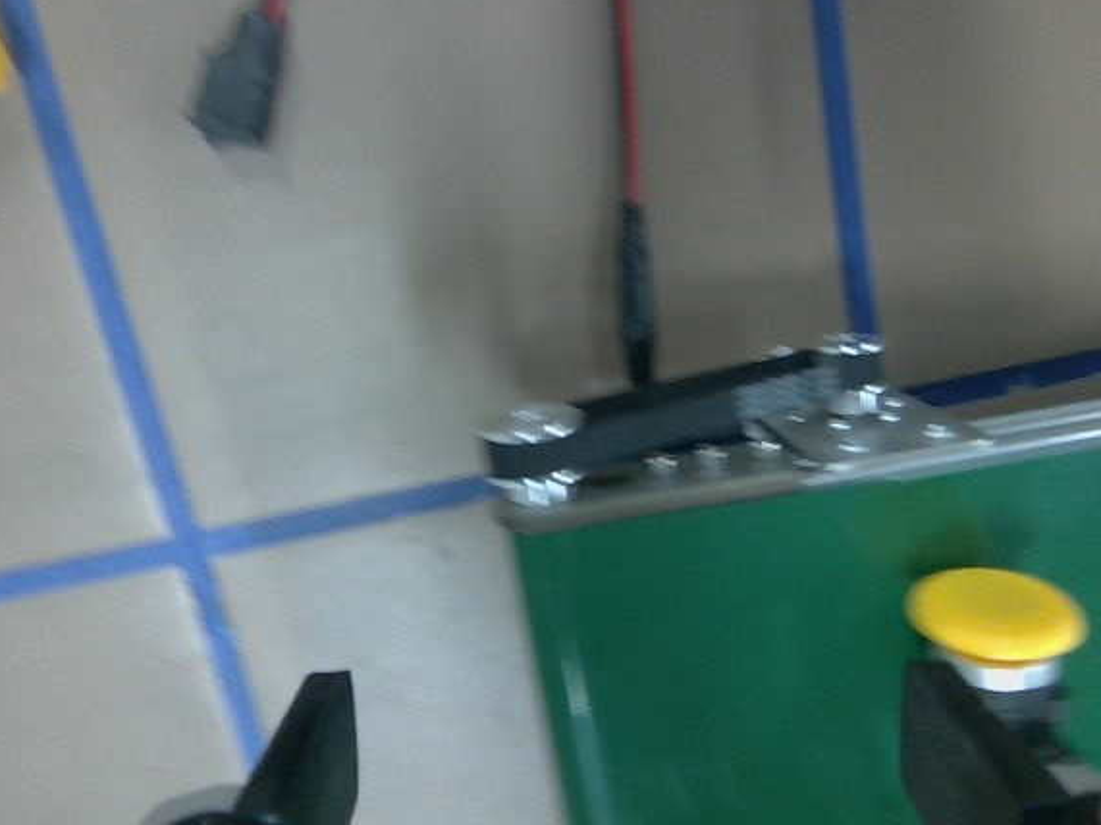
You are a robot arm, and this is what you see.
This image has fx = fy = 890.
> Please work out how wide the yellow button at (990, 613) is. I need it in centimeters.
The width of the yellow button at (990, 613) is 2.5 centimetres.
